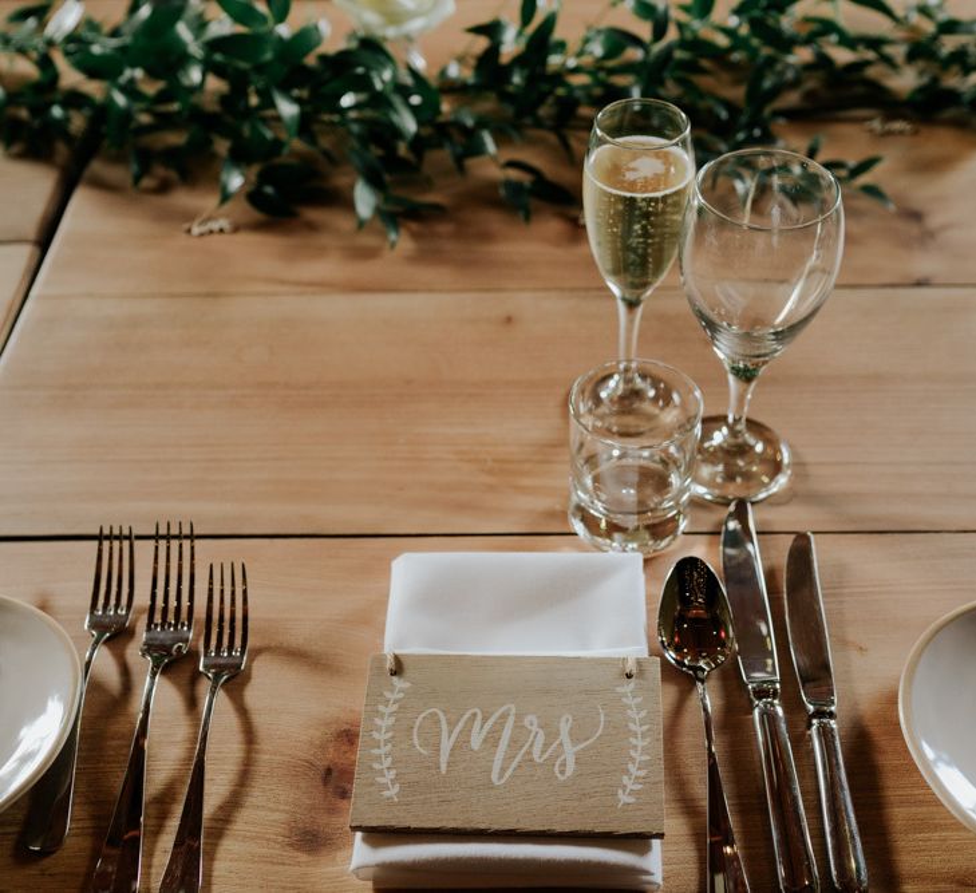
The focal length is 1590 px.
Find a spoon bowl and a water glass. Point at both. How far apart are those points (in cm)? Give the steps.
Spoon bowl: pixel (695, 619), depth ≈ 72.9 cm
Water glass: pixel (632, 454), depth ≈ 81.4 cm
Difference in the image plane ≈ 7.8 cm
Depth difference = 81.4 - 72.9 = 8.5 cm
Distance = √(difference in the image plane² + depth difference²) = √(7.8² + 8.5²) = 11.5 cm
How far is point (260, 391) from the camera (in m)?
0.88
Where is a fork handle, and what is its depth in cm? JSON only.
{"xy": [58, 781], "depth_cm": 68.5}
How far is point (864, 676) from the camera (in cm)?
72.1
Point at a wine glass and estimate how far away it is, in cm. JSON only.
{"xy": [755, 296], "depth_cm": 77.8}
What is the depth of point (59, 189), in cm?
103.7
